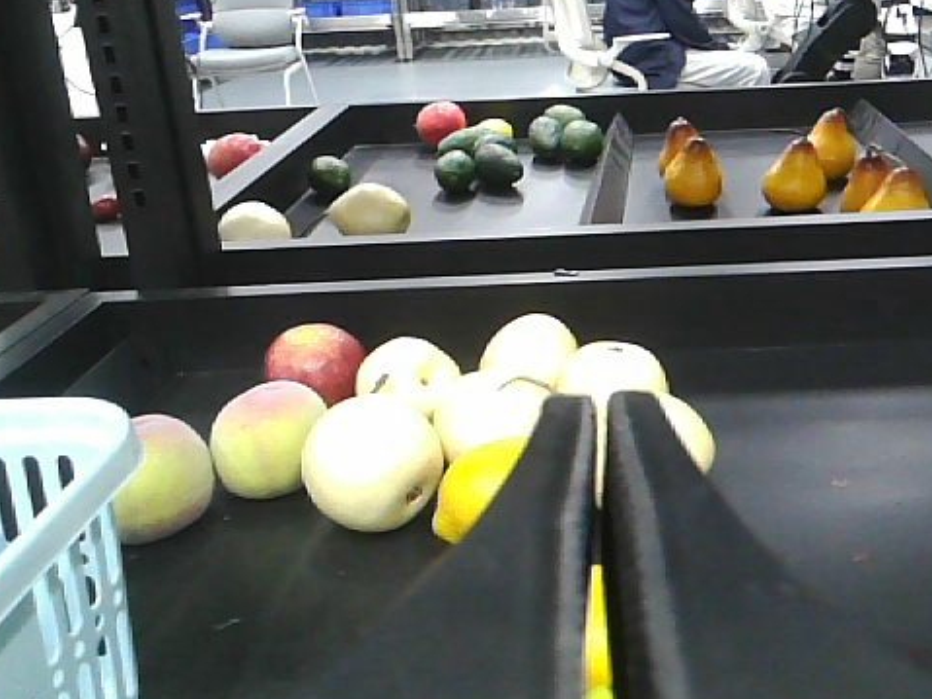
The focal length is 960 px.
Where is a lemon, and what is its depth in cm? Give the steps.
Location: (469, 485)
Opposite edges: (435, 532), (501, 440)
Size in the image = √((501 − 435)² + (532 − 440)²) = 113 px
Actual size ≈ 6.5 cm
Depth = focal length × actual size ÷ size in the image = 960 × 6.5 ÷ 113 = 55.2 cm
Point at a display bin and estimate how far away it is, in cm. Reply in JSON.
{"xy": [919, 419], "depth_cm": 71.1}
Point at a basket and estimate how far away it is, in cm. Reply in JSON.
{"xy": [55, 653], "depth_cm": 39.4}
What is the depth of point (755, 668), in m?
0.06
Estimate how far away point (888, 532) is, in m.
0.59
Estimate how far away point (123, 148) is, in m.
0.82
